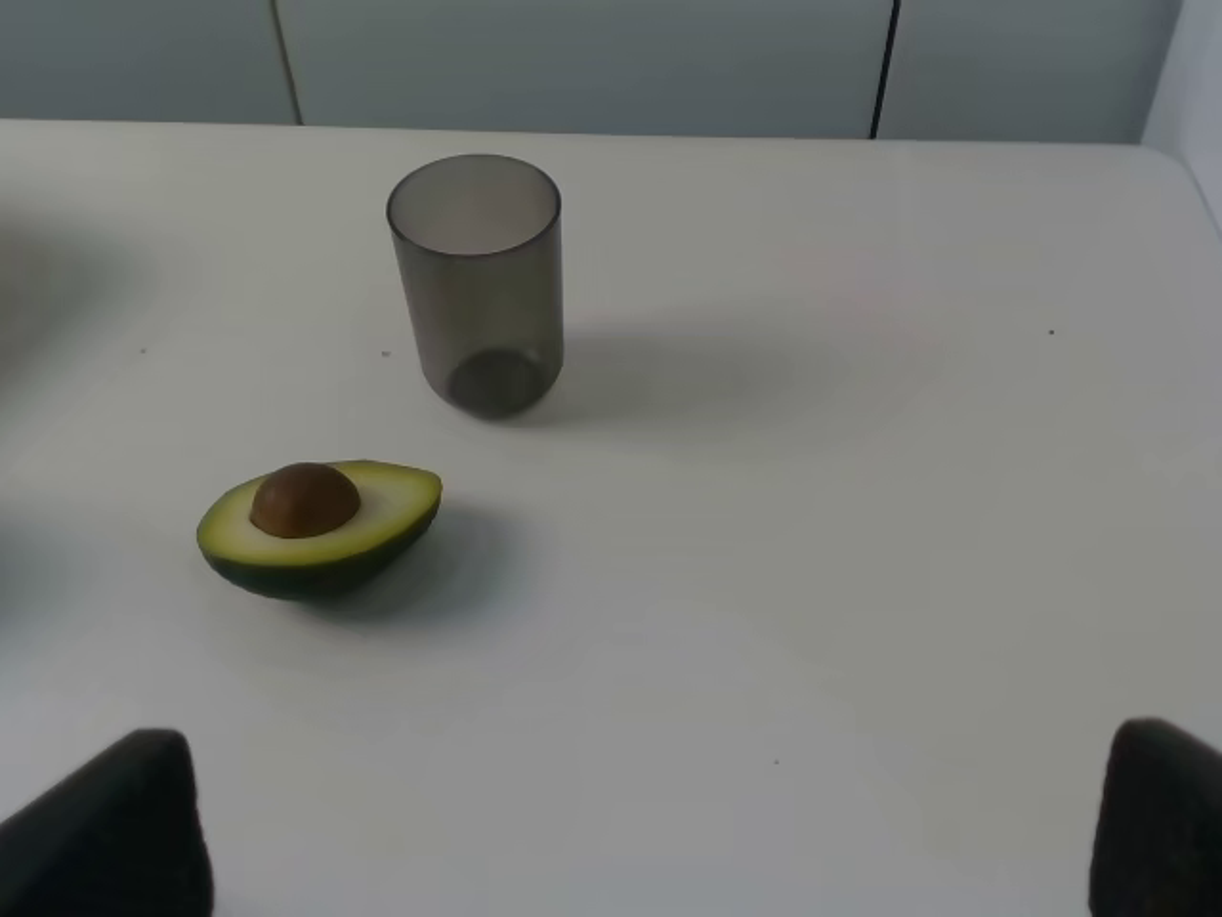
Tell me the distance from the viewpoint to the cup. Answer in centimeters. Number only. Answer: 44.3
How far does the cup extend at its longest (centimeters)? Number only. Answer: 11.0
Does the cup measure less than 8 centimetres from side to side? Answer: Yep.
